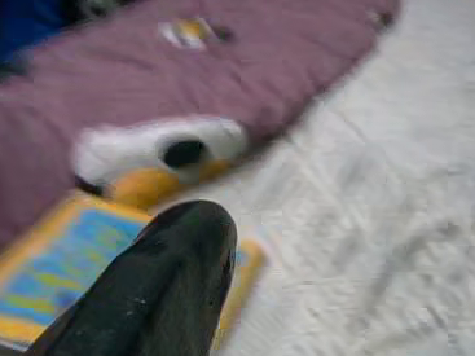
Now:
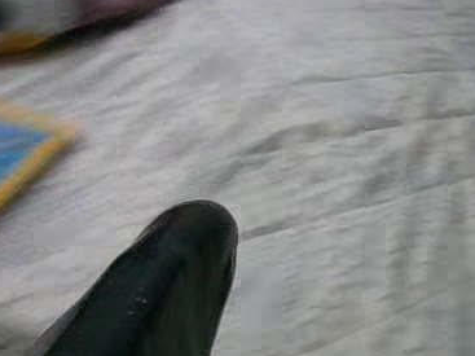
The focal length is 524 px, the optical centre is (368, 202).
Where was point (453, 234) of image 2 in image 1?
out of view
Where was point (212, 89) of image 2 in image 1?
[358, 195]
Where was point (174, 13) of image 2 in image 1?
[315, 118]
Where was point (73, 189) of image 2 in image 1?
[273, 301]
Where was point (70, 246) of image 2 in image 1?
[281, 353]
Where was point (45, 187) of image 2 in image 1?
[253, 300]
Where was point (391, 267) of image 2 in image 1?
out of view
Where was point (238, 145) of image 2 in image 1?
[388, 249]
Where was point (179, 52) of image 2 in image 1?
[325, 159]
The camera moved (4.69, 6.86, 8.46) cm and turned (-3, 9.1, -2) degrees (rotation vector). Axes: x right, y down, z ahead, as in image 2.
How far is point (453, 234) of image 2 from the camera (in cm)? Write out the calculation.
Same point in image 1: out of view, so can't triangulate
Estimated depth: about 42.5 cm
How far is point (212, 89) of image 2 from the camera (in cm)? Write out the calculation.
Same point in image 1: (358, 195)
Lens distortion: small
Without the rotation = (358, 195) rotated by (3, -9.1, 2) degrees = (274, 165)
Shift in y = 165 - 89 = 76 px
Pixels from centre = 165 - 202 = -37 px
Depth = (focal length * move down - pixels from centre * move ahead) / shift = (524 * 6.86 - (-37) * 8.46) / 76 = (3594.64 - (-313.02)) / 76 = 3907.66 / 76 = 51.4 cm
